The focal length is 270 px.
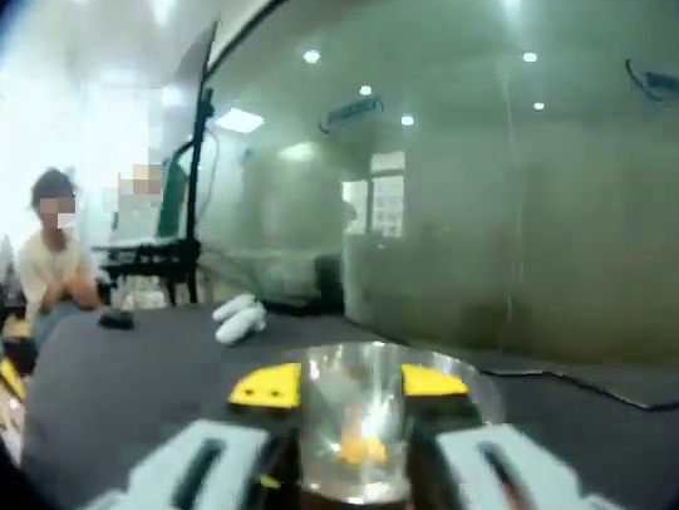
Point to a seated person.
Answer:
[53, 261]

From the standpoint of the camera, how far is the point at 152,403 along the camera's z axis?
0.758 feet

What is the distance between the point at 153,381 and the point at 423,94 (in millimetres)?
736

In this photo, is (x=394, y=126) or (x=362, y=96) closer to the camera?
(x=394, y=126)

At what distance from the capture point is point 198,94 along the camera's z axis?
0.499m

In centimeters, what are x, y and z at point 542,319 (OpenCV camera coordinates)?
(35.5, 11.9, 35.3)

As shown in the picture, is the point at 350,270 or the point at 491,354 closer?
the point at 491,354

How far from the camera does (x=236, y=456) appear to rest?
0.151 feet

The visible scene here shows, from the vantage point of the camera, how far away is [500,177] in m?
0.399

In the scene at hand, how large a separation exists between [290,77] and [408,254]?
2.611 feet

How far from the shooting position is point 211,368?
0.354m

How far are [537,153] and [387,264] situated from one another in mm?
407

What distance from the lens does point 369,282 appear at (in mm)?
652

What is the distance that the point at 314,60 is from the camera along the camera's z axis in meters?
0.729

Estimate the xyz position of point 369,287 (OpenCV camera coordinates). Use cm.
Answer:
(7.5, 8.0, 65.4)

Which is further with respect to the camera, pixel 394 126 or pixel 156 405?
pixel 394 126

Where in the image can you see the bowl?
[339, 393]

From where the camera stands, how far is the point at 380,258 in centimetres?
61.8

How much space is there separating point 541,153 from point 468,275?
0.889ft
